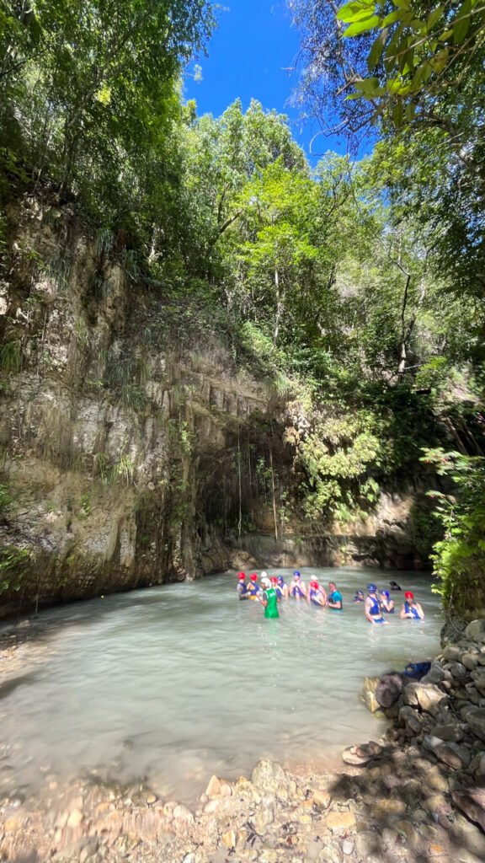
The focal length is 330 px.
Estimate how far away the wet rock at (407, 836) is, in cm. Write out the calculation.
Edges: (406, 820), (406, 847)
Real size ~ 14.3 cm
Size in pixels = 847 - 820 = 27 px
Distance from the camera = focal length * real size / size in pixels = 330 * 14.3 / 27 = 174.8 cm
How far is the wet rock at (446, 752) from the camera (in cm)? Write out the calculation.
Edges: (422, 739), (469, 763)
Real size ~ 35.0 cm
Size in pixels = sqrt((469 - 422)**2 + (763 - 739)**2) = 53 px
Distance from the camera = focal length * real size / size in pixels = 330 * 35.0 / 53 = 217.9 cm
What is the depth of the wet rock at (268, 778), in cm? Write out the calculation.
Edges: (268, 759), (268, 793)
Real size ~ 24.2 cm
Size in pixels = 793 - 759 = 34 px
Distance from the camera = focal length * real size / size in pixels = 330 * 24.2 / 34 = 234.9 cm
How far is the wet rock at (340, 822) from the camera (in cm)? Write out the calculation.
Edges: (325, 822), (356, 822)
Real size ~ 18.0 cm
Size in pixels = 356 - 325 = 31 px
Distance from the camera = focal length * real size / size in pixels = 330 * 18.0 / 31 = 191.6 cm
